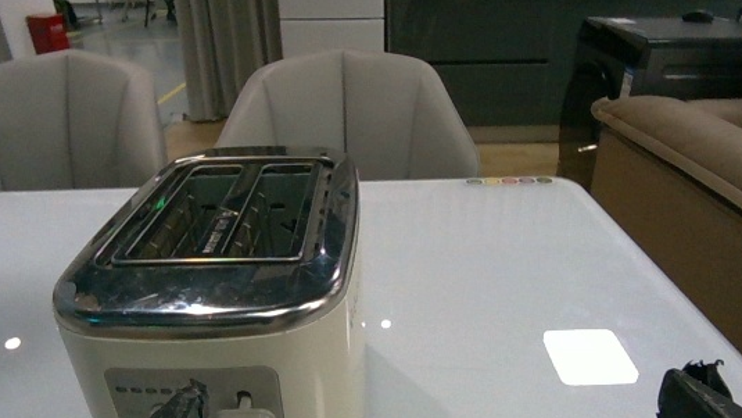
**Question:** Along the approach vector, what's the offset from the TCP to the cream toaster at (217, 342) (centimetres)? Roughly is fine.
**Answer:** about 13 cm

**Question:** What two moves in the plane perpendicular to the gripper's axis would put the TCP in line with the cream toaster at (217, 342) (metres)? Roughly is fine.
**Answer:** left 0.08 m and down 0.09 m

